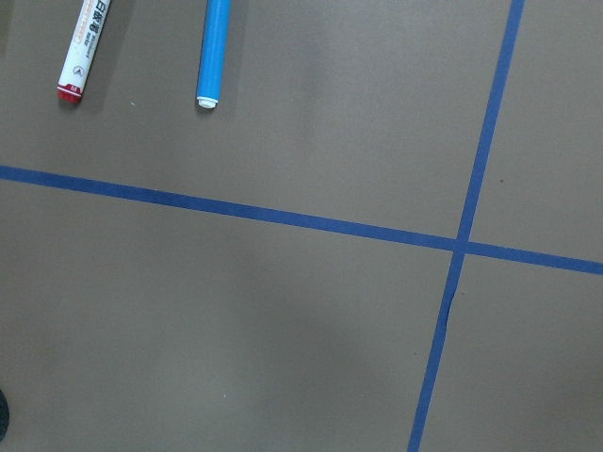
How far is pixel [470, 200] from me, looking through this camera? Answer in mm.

348 mm

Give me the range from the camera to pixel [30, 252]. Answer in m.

0.329 m

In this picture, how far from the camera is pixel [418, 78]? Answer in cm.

33.1 cm

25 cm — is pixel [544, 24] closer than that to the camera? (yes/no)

No

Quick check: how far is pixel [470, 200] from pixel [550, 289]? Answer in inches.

4.2 in

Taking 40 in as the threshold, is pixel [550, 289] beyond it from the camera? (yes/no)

No

